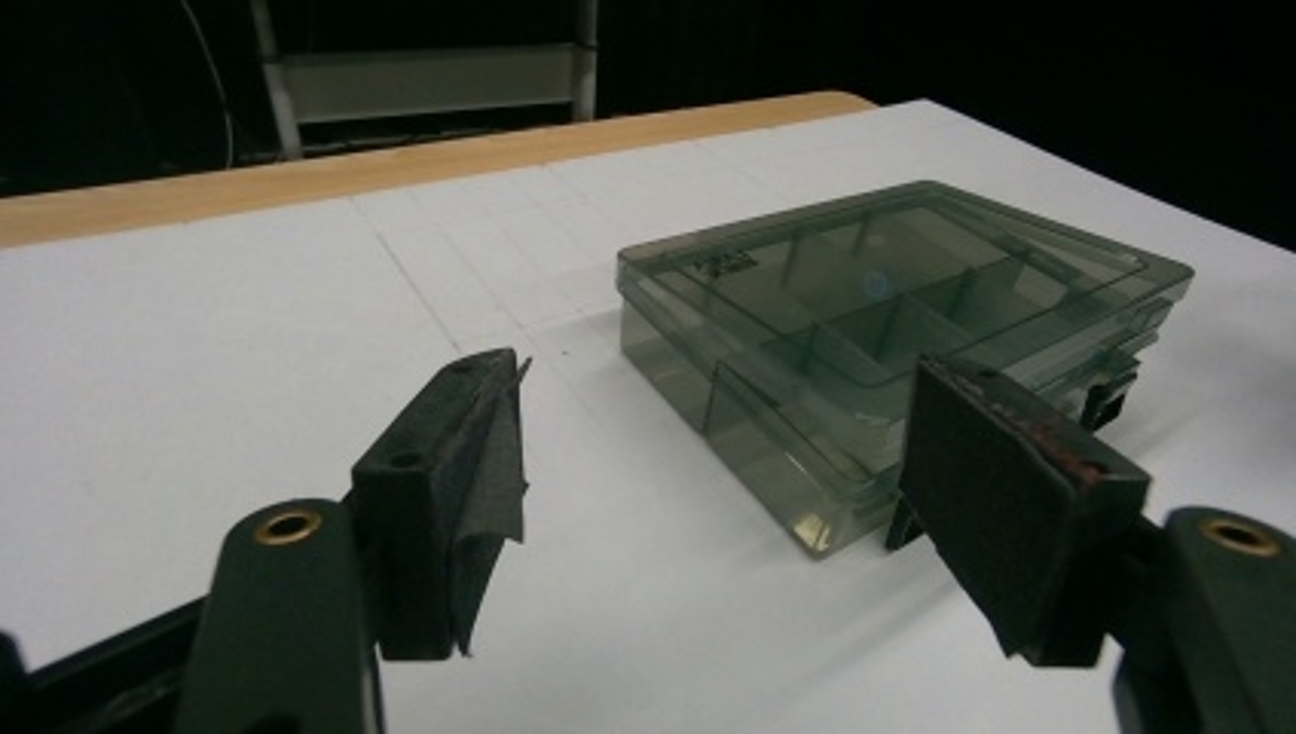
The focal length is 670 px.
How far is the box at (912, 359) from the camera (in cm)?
26.0
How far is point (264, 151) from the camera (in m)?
1.49
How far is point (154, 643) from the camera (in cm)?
6.1
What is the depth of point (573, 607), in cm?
19.6
